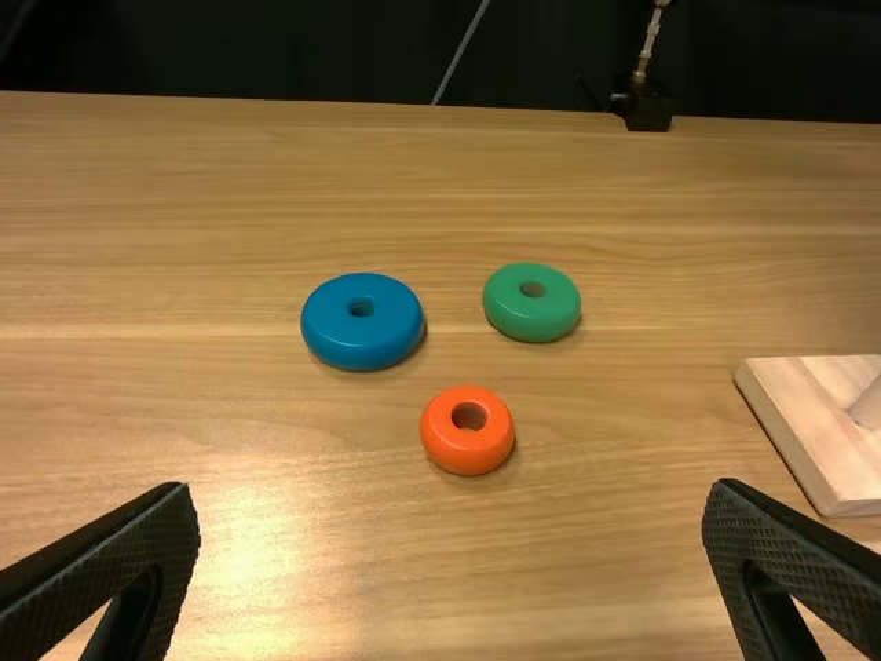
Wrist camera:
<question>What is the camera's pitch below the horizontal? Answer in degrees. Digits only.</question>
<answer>43</answer>
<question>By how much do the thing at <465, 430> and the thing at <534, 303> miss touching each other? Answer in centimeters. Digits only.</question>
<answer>6</answer>
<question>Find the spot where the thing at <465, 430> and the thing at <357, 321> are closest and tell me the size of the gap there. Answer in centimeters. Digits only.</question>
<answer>4</answer>
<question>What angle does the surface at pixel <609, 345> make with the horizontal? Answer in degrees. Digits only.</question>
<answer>0</answer>
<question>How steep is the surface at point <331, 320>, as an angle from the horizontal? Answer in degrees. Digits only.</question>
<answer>0</answer>
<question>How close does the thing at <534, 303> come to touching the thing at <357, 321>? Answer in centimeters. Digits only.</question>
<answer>4</answer>
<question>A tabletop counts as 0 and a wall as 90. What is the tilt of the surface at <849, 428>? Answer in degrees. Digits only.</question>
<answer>4</answer>
